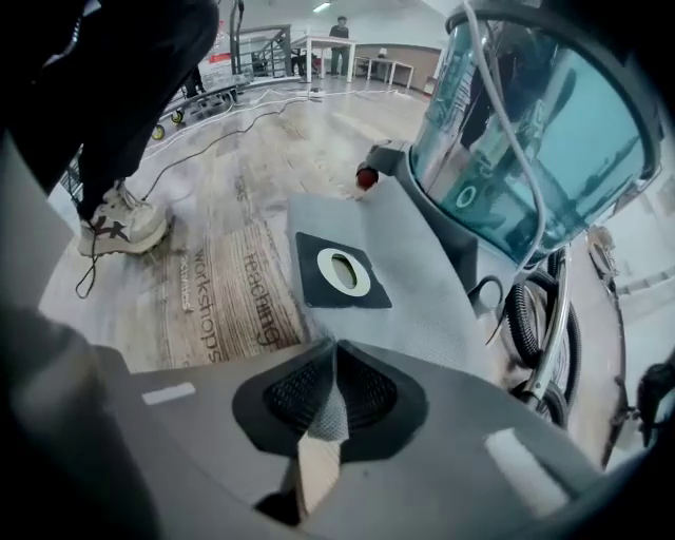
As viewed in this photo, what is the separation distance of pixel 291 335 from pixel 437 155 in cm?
31.3

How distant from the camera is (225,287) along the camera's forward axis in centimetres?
22.2

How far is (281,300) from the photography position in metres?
0.222

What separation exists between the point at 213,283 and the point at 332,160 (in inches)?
15.90

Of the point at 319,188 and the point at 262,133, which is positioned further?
the point at 262,133

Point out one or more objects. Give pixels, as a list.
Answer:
- grey dust bag (412, 264)

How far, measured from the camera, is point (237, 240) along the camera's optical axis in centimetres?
26.1

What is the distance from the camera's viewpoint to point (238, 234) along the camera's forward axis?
26.7cm

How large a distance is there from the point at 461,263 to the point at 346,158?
0.397 meters

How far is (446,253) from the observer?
194 mm

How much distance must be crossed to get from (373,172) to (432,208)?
18.5 centimetres

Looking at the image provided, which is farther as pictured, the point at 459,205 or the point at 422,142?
the point at 422,142

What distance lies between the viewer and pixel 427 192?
0.201 meters

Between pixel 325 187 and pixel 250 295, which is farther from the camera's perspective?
pixel 325 187

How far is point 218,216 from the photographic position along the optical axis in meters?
0.284

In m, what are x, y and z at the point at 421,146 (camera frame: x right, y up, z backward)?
(0.126, 0.179, -0.195)

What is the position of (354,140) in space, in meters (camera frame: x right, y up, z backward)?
(0.057, 0.421, -0.468)

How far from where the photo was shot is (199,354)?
0.172 meters
